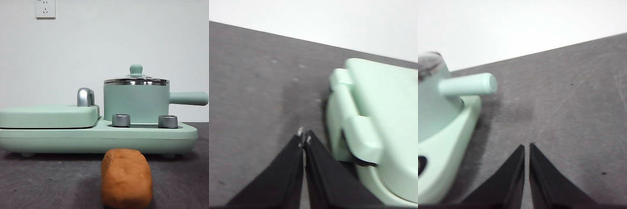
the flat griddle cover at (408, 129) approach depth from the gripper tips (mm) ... 120
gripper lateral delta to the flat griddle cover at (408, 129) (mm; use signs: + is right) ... 109
